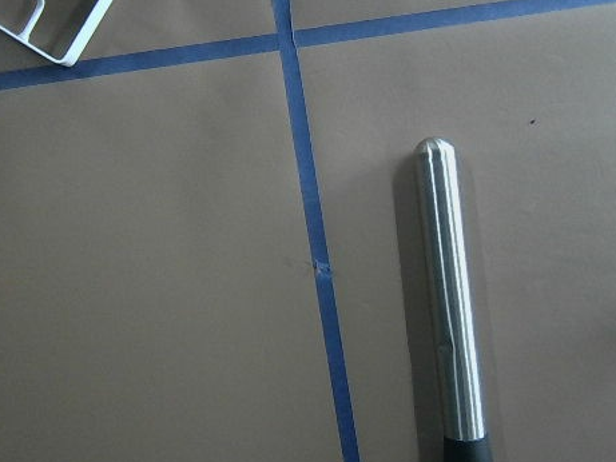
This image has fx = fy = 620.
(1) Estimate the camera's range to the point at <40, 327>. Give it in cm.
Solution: Roughly 36.2cm
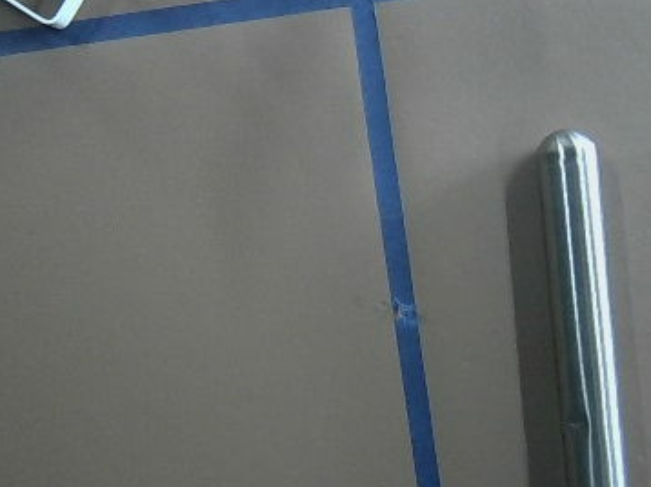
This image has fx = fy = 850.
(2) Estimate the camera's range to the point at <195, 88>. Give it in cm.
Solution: Roughly 34.7cm
